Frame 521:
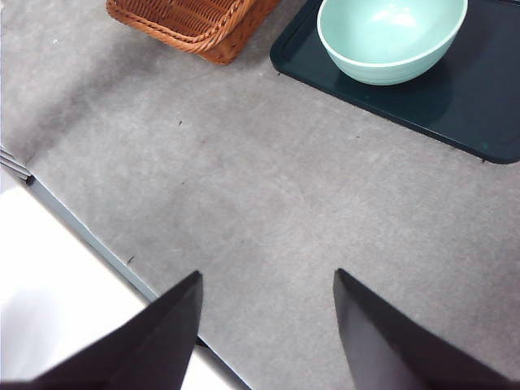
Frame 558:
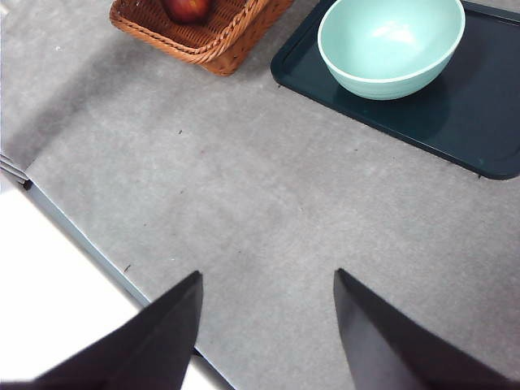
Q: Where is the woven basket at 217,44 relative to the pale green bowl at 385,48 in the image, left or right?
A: Left.
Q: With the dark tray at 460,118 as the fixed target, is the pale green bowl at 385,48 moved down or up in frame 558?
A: Down.
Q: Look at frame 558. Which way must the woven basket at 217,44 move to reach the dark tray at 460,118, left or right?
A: Right.
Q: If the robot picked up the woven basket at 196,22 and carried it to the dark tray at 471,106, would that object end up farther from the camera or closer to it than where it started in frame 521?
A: Closer.
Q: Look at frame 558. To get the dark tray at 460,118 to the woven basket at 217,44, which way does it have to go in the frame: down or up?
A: Up.
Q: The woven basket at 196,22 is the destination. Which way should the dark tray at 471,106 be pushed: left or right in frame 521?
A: Left.
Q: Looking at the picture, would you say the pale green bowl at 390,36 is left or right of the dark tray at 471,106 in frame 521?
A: Left.
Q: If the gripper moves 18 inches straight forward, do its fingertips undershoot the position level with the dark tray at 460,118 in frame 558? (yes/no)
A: No.
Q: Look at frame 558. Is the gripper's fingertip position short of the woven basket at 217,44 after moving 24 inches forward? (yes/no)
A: No.
